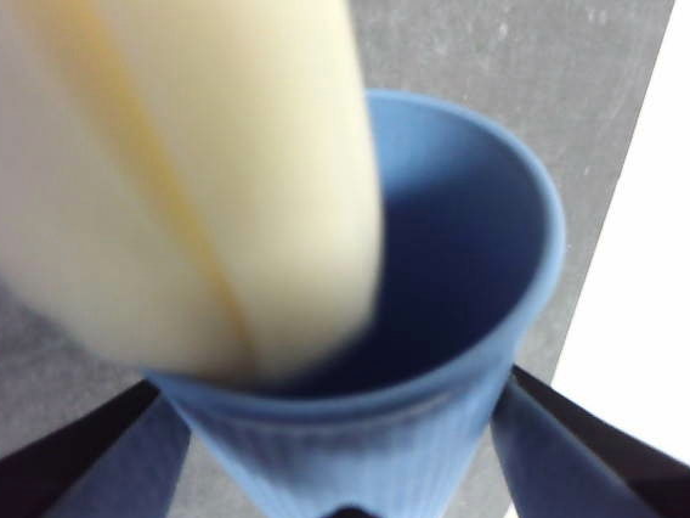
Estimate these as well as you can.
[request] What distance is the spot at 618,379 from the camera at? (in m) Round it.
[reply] Looking through the camera, the spot at 618,379 is about 0.69 meters away.
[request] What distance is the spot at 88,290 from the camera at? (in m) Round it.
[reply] Looking through the camera, the spot at 88,290 is about 0.14 meters away.
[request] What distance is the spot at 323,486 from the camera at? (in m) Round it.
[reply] Looking through the camera, the spot at 323,486 is about 0.09 meters away.
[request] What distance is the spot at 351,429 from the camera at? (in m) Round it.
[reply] Looking through the camera, the spot at 351,429 is about 0.07 meters away.
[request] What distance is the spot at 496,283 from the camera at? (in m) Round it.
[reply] Looking through the camera, the spot at 496,283 is about 0.11 meters away.
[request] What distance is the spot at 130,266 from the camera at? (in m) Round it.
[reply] Looking through the camera, the spot at 130,266 is about 0.13 meters away.
